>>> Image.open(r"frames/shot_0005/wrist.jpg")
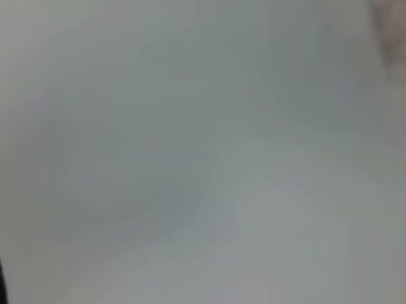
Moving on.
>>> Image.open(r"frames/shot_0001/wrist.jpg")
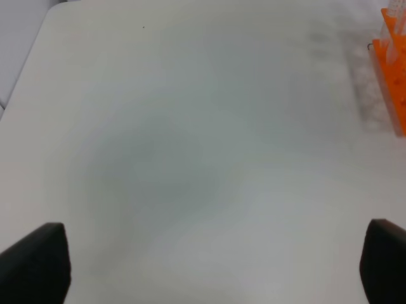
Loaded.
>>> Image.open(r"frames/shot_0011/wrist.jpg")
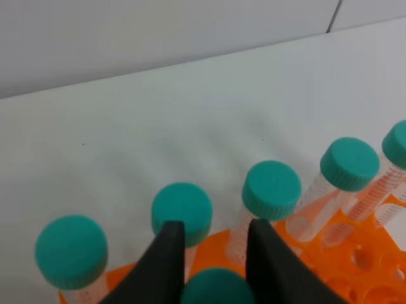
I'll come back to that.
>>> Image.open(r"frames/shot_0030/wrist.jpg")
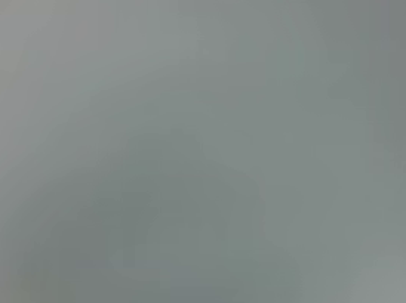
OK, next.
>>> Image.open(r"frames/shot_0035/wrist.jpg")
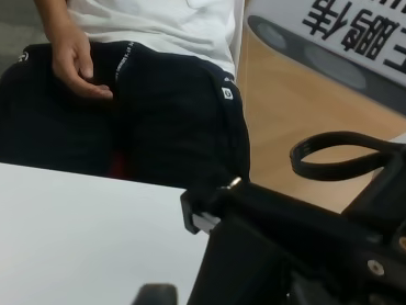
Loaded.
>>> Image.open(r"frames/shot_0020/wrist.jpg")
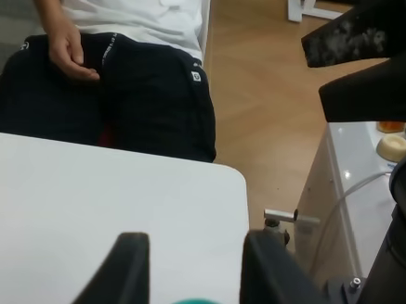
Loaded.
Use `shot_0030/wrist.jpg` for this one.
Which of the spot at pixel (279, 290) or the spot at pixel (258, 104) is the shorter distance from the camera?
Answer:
The spot at pixel (279, 290).
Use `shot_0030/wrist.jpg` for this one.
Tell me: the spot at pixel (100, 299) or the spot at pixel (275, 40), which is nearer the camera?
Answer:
The spot at pixel (100, 299).
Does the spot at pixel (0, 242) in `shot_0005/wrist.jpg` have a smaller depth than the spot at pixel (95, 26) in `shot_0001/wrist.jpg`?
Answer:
Yes.
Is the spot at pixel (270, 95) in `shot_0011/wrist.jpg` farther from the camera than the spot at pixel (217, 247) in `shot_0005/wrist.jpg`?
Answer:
Yes.
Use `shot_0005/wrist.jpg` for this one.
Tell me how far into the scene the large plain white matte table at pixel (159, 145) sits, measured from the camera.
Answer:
31.4 centimeters.
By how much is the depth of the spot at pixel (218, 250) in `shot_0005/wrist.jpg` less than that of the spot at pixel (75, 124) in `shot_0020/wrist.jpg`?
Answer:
71.1 centimeters.
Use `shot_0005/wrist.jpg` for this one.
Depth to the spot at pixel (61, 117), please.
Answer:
33.0 centimeters.
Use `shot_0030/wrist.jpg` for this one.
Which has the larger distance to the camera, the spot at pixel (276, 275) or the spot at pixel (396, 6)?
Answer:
The spot at pixel (396, 6).
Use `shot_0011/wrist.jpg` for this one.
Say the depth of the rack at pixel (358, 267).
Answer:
22.9 centimeters.
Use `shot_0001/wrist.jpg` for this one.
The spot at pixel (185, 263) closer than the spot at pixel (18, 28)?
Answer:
Yes.
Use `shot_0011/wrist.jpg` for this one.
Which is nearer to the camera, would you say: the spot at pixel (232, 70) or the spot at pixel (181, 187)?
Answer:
The spot at pixel (181, 187).
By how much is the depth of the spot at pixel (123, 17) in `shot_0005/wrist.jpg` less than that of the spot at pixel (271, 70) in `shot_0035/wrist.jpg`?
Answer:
193.5 centimeters.
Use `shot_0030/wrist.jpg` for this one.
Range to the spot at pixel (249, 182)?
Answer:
39.0 centimeters.
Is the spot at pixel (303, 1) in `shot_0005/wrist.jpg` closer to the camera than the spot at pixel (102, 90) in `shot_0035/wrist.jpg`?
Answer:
Yes.
